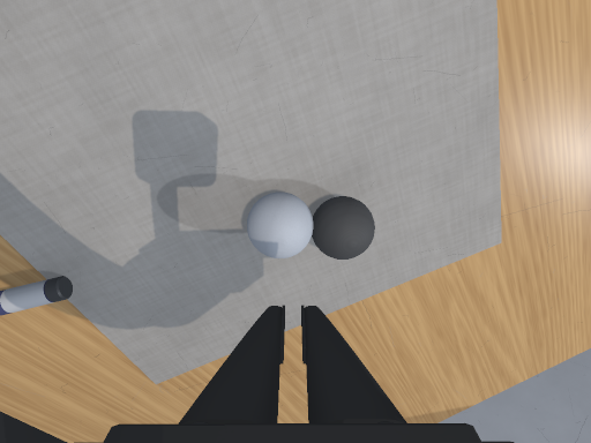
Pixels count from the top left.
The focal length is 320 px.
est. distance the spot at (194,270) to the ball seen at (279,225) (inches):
3.5
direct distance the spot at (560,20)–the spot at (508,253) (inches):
7.1
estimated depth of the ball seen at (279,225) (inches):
7.3
